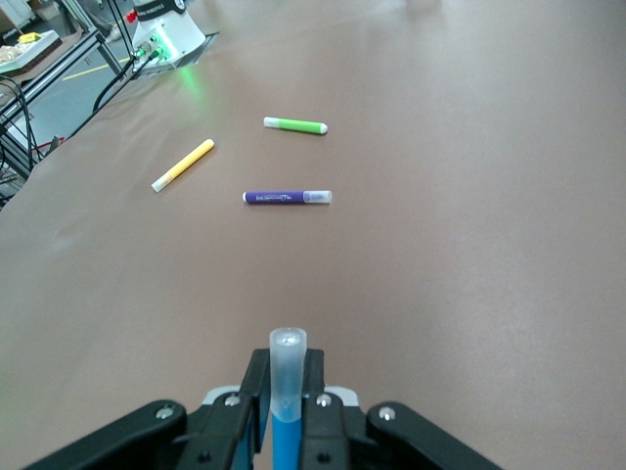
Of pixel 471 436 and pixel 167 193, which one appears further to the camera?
pixel 167 193

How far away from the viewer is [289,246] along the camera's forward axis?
46.0cm

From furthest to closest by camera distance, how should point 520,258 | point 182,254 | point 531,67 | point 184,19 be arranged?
point 184,19 → point 531,67 → point 182,254 → point 520,258

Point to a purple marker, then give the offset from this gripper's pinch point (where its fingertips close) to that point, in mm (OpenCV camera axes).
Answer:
(288, 197), offset (-26, -112, 343)

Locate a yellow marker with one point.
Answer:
(183, 164)

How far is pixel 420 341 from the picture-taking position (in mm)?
335

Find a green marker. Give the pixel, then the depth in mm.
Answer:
[294,125], 623 mm

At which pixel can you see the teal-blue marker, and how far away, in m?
(288, 432), 0.153 m

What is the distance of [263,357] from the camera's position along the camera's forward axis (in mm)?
150

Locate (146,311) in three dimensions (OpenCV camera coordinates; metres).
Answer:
(-0.207, 0.092, 0.462)

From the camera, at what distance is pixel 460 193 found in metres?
0.43

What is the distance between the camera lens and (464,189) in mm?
434

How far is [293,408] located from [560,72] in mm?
584

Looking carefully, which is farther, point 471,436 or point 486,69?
point 486,69

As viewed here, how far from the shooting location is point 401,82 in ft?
2.05

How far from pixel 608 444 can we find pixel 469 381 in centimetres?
9.1

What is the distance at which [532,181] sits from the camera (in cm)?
41.1

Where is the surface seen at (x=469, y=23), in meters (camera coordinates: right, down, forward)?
(0.282, -0.388, 0.685)

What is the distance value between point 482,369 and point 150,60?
1.14 metres

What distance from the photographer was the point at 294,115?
0.66 m

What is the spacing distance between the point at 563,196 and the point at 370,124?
0.28m
